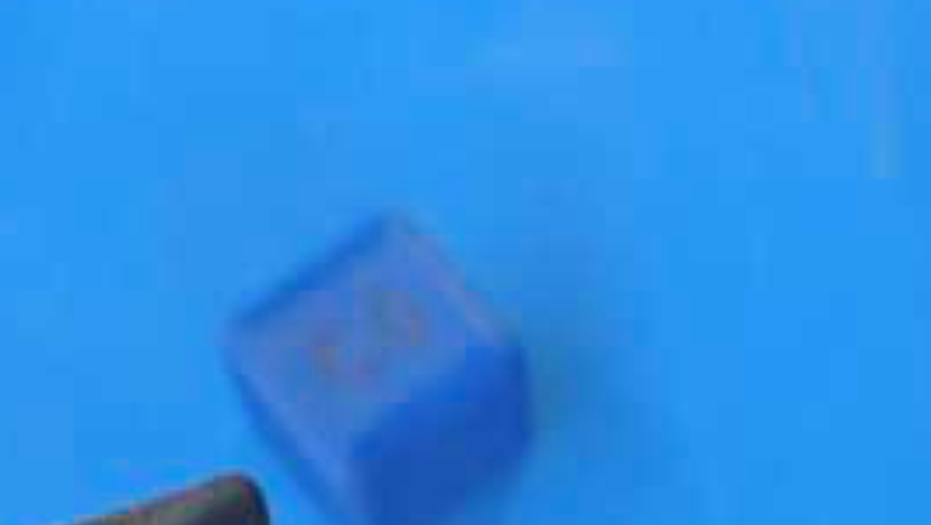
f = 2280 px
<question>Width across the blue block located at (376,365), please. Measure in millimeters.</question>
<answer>43 millimetres</answer>
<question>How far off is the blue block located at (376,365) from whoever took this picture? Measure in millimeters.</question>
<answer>396 millimetres</answer>
